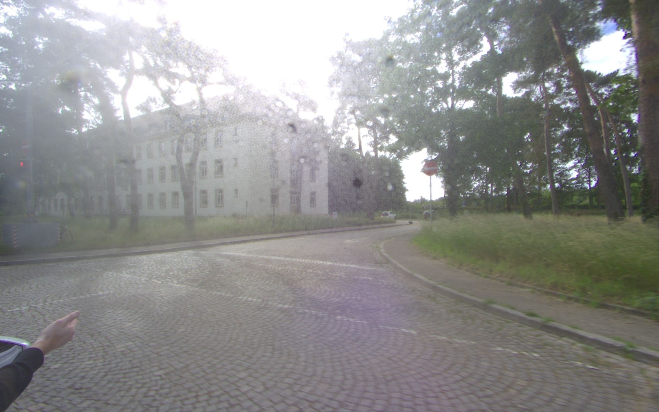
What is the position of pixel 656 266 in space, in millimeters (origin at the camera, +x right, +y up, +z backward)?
(4973, -791, -5134)

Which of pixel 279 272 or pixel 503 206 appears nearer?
pixel 279 272

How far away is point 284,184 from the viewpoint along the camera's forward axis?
43.7 metres

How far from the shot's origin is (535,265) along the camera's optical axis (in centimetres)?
706

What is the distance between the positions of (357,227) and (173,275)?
23.8 m

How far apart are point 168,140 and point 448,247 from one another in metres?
46.3

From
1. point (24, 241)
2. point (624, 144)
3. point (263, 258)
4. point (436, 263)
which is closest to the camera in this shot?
point (436, 263)

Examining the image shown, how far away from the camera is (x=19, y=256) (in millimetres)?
11640

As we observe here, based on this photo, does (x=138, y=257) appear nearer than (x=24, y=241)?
Yes

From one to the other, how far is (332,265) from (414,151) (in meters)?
12.9

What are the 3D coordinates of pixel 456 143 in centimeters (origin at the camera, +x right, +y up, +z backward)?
(654, 342, -1737)

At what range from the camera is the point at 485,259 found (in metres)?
8.36

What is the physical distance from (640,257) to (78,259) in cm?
1509

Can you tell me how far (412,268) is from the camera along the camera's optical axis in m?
8.83

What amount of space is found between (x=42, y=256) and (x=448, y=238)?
13681 mm

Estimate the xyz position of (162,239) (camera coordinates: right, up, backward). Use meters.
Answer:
(-8.06, -1.24, -16.20)

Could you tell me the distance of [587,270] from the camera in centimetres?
605

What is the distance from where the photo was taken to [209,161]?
139ft

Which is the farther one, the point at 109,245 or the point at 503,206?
the point at 503,206

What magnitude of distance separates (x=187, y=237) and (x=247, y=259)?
7839 mm

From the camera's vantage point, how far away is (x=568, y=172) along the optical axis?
259 feet

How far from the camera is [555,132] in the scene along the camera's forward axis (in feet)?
137

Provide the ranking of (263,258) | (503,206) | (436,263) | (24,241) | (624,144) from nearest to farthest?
(436,263), (263,258), (24,241), (624,144), (503,206)
